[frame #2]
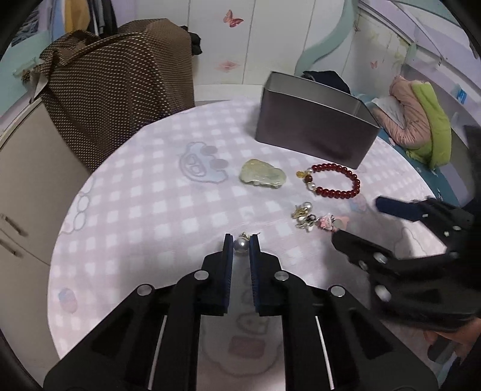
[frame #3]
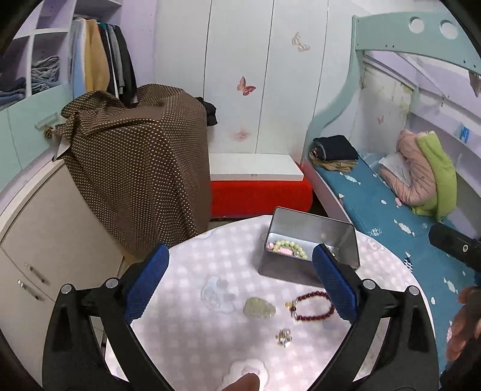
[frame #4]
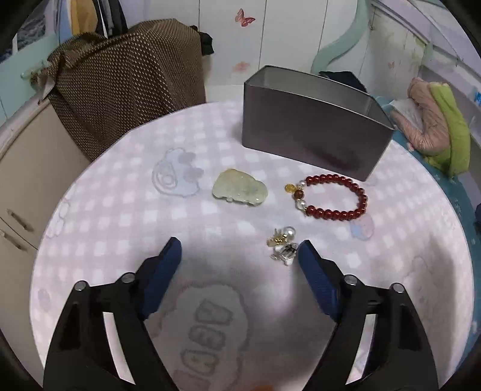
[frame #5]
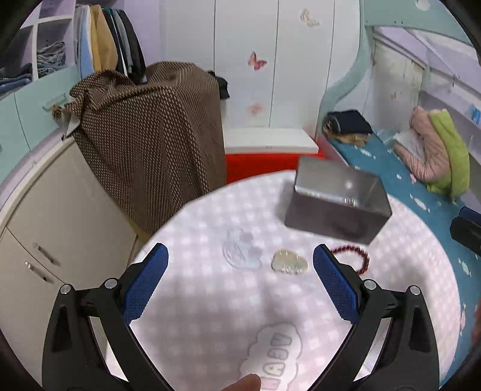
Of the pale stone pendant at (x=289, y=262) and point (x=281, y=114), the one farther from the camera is point (x=281, y=114).
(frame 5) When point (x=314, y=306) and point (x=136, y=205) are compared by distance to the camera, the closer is point (x=314, y=306).
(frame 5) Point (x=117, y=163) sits 23 inches from the camera.
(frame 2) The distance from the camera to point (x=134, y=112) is 18 inches.
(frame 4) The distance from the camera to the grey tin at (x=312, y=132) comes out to 6 inches.
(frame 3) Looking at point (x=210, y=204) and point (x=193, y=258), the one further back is point (x=210, y=204).
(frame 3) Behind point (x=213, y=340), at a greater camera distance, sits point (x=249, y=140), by 44 inches.
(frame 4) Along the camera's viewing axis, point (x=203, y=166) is 7 inches out.
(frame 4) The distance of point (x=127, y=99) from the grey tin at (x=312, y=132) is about 21 inches.
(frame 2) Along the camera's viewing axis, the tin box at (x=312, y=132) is 7 inches out.
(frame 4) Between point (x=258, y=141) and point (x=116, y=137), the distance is 24 inches.
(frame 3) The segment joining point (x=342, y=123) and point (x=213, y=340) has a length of 61 inches.
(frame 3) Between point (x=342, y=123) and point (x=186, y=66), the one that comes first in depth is point (x=186, y=66).
